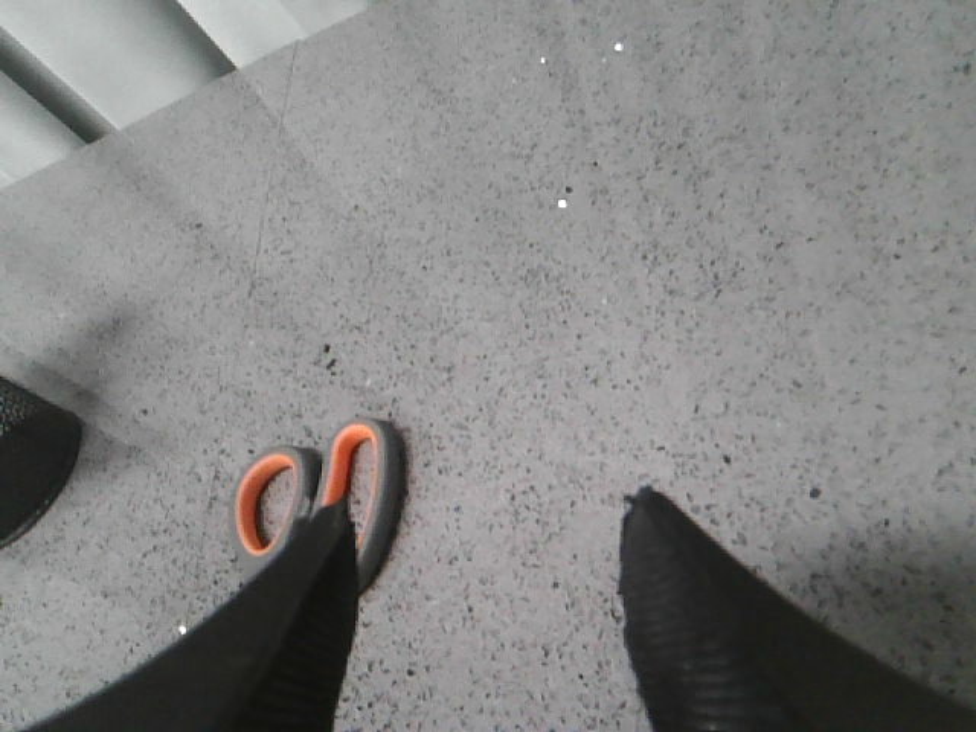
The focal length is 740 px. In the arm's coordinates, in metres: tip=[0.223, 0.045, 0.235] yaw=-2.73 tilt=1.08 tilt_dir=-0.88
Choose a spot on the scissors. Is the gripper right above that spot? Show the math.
Scissors: pixel (316, 487)
Spot straight below the gripper: (711, 705)
Gap right in the image: about -0.137 m
Gap up in the image: about 0.096 m
Image right, in the arm's axes = (cos(yaw), sin(yaw)) = (cos(-2.73), sin(-2.73)) = (-0.916, -0.400)
Image up, in the arm's axes = (-sin(yaw), cos(yaw)) = (0.400, -0.916)
Move = gap right * image right + gap up * image up = -0.137 * (-0.916, -0.400) + 0.096 * (0.400, -0.916) = (0.164, -0.033) m
New position = tip + move = (0.223, 0.045) + (0.164, -0.033) = (0.387, 0.012) m
Distance to move = sqrt(0.164^2 + (-0.033)^2) = 0.167 m
Lined up (within 0.02 m)? 0.167 >= 0.02, so no
